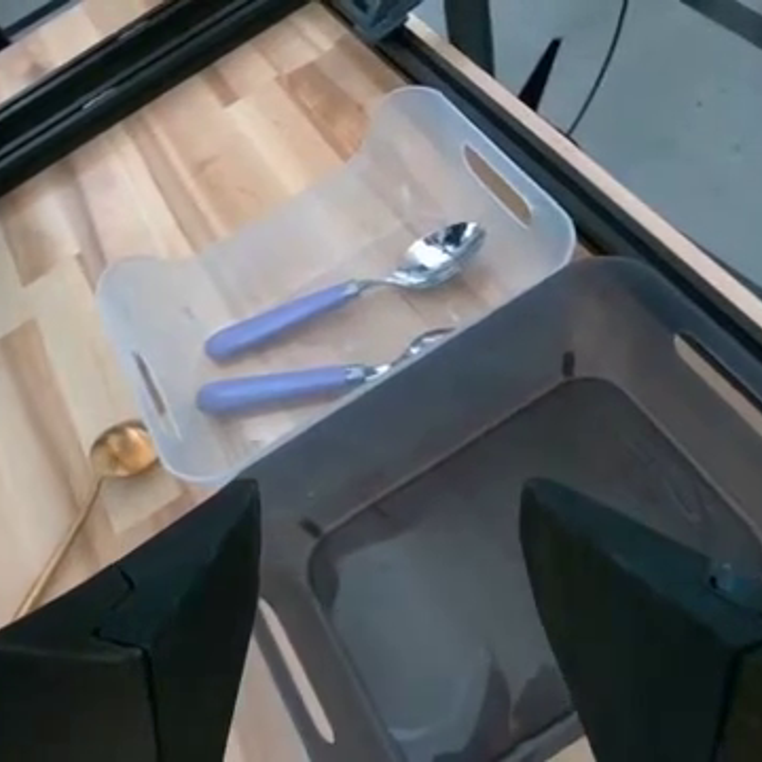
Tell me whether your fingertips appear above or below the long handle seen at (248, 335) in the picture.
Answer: Below
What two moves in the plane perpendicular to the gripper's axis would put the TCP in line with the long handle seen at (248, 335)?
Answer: 60 millimeters left, then 55 millimeters down
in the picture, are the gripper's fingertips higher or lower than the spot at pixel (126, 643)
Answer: Higher
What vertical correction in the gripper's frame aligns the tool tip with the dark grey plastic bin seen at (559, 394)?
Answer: 65 millimeters down
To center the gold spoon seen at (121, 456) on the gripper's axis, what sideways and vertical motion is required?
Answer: 129 millimeters left, then 116 millimeters down
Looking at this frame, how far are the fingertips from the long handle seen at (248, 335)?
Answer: 288 millimeters
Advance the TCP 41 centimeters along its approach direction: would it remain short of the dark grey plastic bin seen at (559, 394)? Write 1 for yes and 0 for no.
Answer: 0
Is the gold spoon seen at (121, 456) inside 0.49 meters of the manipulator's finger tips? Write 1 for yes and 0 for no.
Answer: 1
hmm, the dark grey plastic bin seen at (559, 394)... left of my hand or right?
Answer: Right
